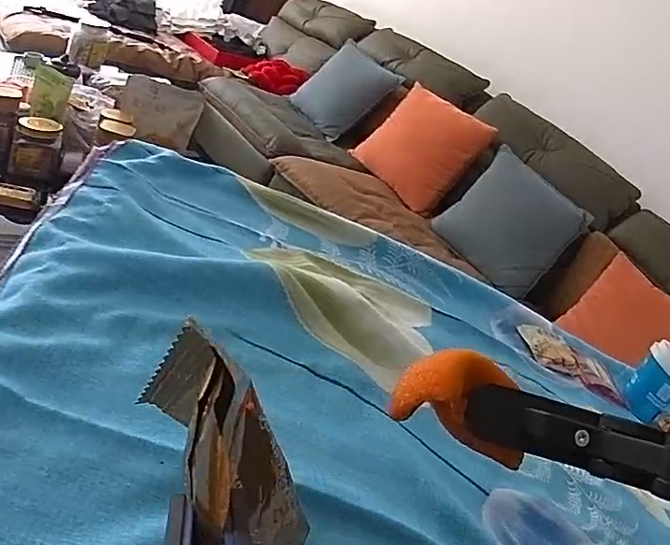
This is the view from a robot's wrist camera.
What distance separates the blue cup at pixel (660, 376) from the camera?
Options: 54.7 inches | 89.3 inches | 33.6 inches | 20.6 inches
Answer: 20.6 inches
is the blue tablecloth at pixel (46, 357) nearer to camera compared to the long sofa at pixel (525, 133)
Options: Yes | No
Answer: Yes
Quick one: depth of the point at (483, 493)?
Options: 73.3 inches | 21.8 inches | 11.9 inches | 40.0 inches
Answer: 11.9 inches
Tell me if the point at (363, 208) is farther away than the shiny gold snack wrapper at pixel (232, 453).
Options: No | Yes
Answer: Yes
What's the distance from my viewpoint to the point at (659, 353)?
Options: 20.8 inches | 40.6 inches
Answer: 20.8 inches
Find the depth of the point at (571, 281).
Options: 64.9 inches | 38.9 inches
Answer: 64.9 inches
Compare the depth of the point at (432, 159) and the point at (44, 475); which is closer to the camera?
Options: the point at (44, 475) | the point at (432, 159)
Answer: the point at (44, 475)
